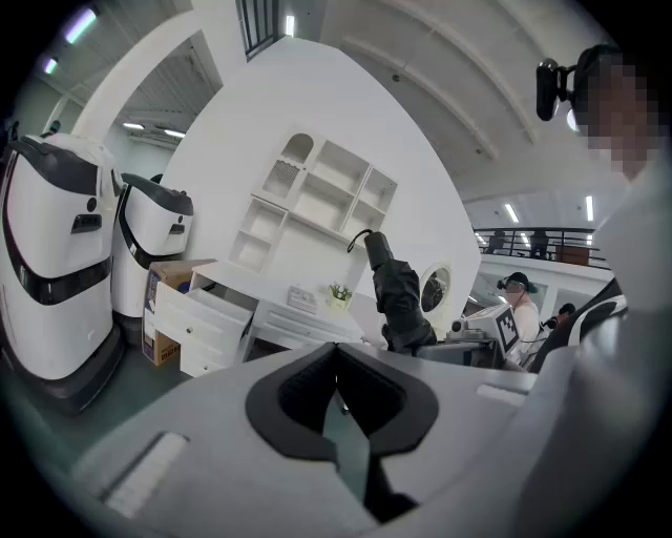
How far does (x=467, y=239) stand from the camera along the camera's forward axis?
6.203 feet

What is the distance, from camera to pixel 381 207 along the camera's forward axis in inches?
53.92

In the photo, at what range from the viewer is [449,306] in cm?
190.6

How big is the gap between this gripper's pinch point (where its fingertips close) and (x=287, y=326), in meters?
0.80

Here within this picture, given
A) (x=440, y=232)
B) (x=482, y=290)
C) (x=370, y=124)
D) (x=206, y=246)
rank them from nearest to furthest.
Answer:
(x=206, y=246), (x=370, y=124), (x=440, y=232), (x=482, y=290)

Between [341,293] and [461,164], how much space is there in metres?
3.82

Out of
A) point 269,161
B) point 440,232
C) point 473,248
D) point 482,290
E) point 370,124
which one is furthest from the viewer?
point 482,290

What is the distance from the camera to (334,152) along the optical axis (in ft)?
3.88

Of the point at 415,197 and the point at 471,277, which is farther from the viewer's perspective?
the point at 471,277

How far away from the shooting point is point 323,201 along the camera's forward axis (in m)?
1.35

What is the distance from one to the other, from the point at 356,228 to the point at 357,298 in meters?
0.67

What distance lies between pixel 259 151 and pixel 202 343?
1528mm

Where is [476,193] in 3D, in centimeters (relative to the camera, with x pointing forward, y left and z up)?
(299.7, -350.4, 184.5)

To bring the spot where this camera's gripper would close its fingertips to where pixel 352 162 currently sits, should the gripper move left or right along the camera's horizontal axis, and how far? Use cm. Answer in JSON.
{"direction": "right", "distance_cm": 12.9}

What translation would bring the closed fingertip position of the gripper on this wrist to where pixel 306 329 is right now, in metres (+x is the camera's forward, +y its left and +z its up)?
(0.726, 0.178, -0.293)

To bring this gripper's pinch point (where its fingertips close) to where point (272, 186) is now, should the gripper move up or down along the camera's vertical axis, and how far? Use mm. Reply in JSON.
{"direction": "up", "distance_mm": 638}

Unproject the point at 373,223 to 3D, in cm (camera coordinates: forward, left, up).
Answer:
(140.8, -33.7, 40.5)

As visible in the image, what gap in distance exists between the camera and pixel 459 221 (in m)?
1.81

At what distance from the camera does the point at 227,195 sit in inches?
45.81

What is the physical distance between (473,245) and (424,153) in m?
1.49

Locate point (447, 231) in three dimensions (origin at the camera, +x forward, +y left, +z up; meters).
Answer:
(1.762, -1.425, 0.455)

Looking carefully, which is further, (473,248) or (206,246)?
(473,248)

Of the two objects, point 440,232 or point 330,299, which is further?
point 440,232

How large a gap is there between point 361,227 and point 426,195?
95.6 centimetres

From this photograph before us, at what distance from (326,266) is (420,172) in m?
1.56

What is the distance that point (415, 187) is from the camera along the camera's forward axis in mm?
1574

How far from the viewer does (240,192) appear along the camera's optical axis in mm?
1186
